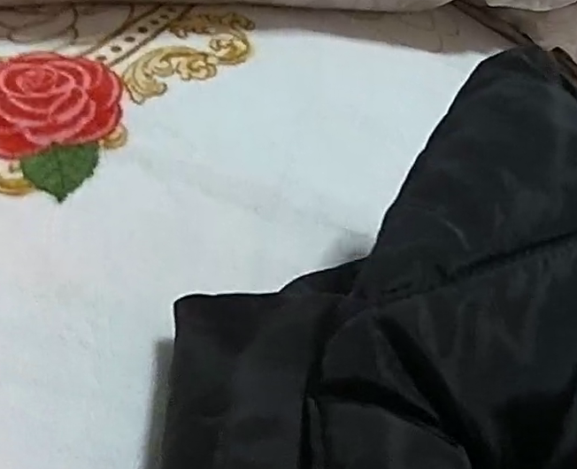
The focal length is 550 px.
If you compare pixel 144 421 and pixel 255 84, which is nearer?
pixel 144 421

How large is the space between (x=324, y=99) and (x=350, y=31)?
0.285ft

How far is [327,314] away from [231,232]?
69 millimetres

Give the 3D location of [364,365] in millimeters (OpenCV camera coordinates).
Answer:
(14, 25, 100)

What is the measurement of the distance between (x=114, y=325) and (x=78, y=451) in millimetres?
37

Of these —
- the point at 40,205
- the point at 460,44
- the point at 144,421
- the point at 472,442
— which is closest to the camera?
the point at 472,442

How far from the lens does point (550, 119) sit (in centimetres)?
13.1

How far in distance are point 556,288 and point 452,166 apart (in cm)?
3.9

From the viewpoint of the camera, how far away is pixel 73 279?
0.147m

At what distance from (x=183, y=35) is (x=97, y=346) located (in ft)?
0.540

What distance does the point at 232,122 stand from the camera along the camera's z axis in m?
0.216

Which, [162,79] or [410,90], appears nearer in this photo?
[162,79]

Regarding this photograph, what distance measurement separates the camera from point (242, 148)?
208 millimetres

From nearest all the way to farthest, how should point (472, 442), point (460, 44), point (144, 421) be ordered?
point (472, 442) → point (144, 421) → point (460, 44)

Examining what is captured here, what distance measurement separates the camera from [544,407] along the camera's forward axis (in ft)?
0.335

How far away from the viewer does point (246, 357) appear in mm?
118

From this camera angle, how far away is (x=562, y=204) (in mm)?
121

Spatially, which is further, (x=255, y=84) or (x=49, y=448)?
(x=255, y=84)

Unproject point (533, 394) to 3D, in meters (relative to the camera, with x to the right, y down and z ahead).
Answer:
(0.051, 0.032, 0.102)

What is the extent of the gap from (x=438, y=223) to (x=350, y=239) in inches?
3.14

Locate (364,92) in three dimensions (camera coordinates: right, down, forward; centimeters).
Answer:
(3.7, -7.3, 26.9)

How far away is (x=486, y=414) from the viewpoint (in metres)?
0.098

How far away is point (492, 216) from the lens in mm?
120
